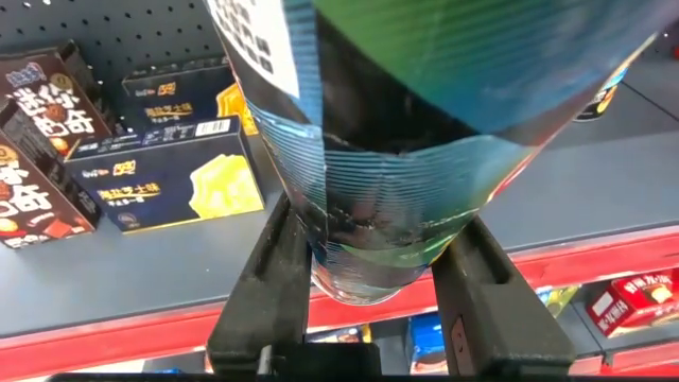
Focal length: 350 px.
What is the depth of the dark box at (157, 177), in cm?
32.5
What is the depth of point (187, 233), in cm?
37.0
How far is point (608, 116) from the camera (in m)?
0.47
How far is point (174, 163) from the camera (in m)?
0.32
